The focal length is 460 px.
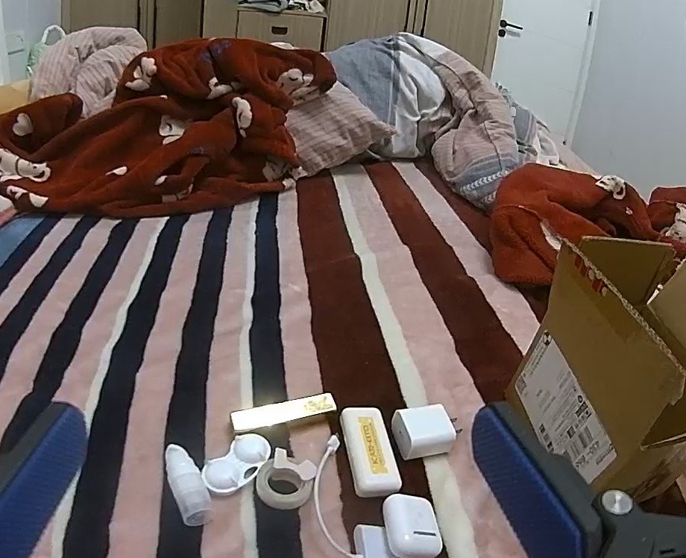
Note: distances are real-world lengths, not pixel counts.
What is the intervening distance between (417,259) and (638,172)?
8.160 ft

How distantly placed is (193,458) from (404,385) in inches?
8.16

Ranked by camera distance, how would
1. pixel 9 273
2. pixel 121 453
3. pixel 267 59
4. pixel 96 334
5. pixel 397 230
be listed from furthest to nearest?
pixel 267 59 > pixel 397 230 > pixel 9 273 > pixel 96 334 > pixel 121 453

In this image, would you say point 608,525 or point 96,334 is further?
point 96,334

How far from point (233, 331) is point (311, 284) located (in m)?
0.127

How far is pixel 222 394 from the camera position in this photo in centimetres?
38.9

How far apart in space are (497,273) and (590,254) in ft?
0.952

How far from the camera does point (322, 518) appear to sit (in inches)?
11.94

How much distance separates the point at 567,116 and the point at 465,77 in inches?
95.50

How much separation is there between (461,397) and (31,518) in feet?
1.320

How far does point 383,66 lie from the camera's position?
991 mm

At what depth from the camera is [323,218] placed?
0.736 metres

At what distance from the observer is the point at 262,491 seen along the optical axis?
12.04 inches

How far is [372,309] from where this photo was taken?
52.8 centimetres

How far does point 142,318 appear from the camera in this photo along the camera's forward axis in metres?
0.459

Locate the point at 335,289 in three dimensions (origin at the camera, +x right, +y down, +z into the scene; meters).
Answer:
(-0.008, 0.013, 0.550)

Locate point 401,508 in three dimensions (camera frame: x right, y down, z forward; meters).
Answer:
(0.046, 0.165, 0.300)

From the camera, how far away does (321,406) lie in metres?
0.379

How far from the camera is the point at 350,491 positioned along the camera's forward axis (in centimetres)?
32.7

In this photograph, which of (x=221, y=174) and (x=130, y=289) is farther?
(x=221, y=174)

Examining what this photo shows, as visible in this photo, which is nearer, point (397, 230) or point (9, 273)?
point (9, 273)

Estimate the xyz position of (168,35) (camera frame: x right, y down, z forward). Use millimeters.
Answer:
(-788, -1156, 1822)

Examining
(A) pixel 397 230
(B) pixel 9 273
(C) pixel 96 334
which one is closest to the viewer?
(C) pixel 96 334
